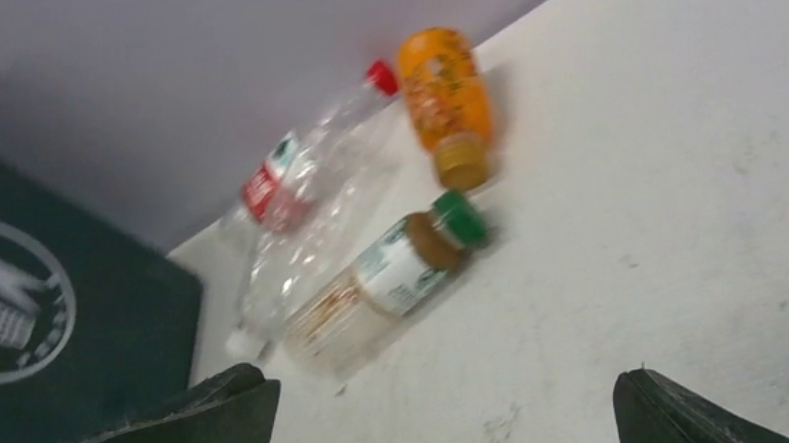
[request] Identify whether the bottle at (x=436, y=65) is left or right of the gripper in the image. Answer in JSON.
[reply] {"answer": "left"}
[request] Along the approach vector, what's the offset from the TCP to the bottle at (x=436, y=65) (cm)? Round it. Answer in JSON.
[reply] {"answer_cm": 35}
